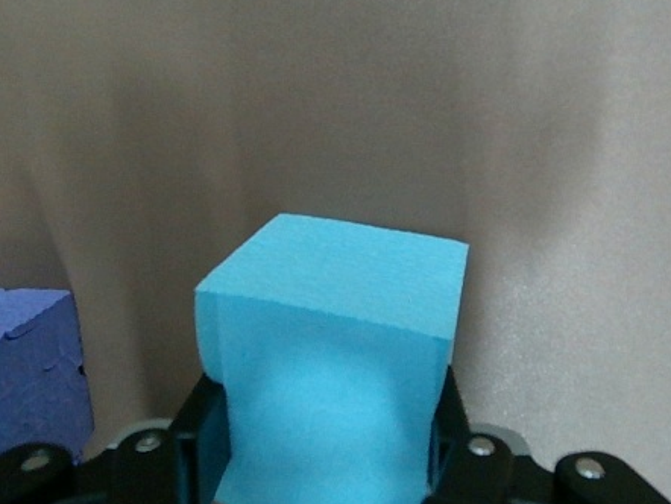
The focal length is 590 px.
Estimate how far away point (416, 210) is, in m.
0.180
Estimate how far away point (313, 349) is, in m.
0.128
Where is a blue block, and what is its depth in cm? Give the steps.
Location: (327, 321)
Opposite edges: (202, 358), (437, 397)
Size in pixels = √((437 − 202)² + (397 − 358)²) = 238 px
Physical size ≈ 5.4 cm
Depth = focal length × physical size ÷ size in pixels = 590 × 5.4 ÷ 238 = 13.4 cm
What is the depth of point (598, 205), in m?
0.171
